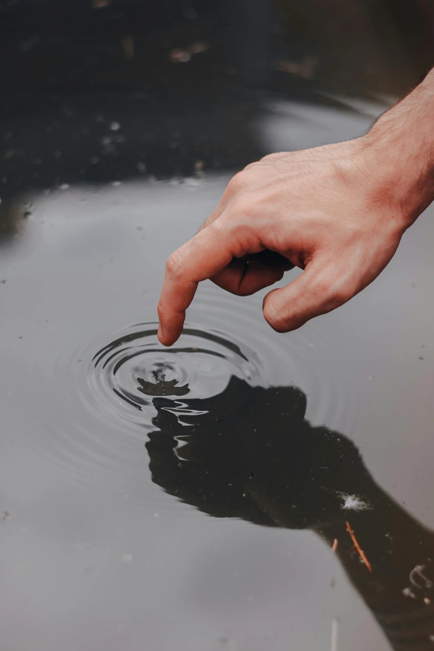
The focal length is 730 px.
The real-world width of the floating debris at (358, 547) is close to 3 mm.
The actual length of the floating debris at (358, 547) is close to 37 mm.
Seen from the camera, the floating debris at (358, 547) lies at a depth of 504 mm.
